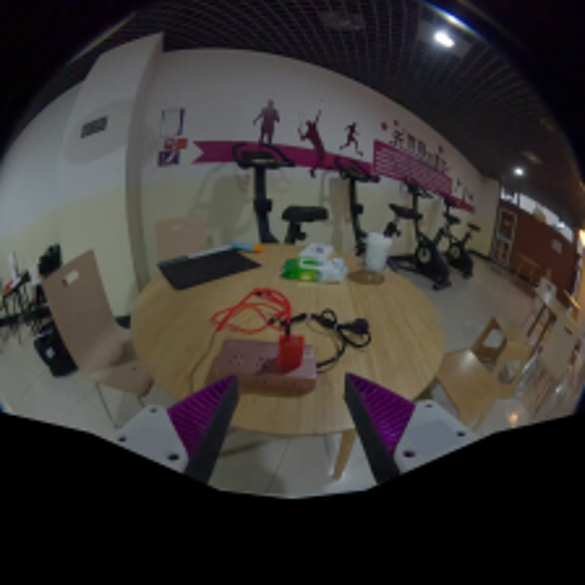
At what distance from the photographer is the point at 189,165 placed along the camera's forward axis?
5.590 ft

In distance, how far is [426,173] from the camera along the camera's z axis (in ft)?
10.16

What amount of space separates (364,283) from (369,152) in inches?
101.59

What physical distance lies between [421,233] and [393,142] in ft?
4.69

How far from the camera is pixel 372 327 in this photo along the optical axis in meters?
0.51

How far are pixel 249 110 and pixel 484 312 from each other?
3.74 metres

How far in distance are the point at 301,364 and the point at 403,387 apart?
18.9 cm

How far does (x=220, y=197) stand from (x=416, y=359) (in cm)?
212.7

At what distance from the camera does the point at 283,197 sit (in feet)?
7.45

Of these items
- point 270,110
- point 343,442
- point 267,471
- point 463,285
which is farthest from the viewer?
point 463,285

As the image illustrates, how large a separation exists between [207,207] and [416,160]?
3258mm

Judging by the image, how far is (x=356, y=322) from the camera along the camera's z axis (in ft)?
1.52

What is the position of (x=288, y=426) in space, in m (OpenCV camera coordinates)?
(-0.006, 0.187, 0.276)

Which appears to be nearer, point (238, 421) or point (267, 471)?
point (238, 421)

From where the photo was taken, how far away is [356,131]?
87.71 inches

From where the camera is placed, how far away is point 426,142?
2.79m

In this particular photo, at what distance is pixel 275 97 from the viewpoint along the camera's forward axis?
1.68 meters

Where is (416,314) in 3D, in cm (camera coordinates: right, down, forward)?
(34.7, 6.5, 57.4)

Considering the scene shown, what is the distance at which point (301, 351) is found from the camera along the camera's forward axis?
13.23 inches

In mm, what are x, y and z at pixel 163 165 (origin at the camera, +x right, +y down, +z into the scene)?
(-1174, -1140, 1581)

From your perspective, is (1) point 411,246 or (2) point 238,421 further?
(1) point 411,246

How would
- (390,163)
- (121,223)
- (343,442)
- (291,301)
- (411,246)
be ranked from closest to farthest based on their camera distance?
(291,301), (343,442), (121,223), (390,163), (411,246)

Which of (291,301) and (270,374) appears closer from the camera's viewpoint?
(270,374)
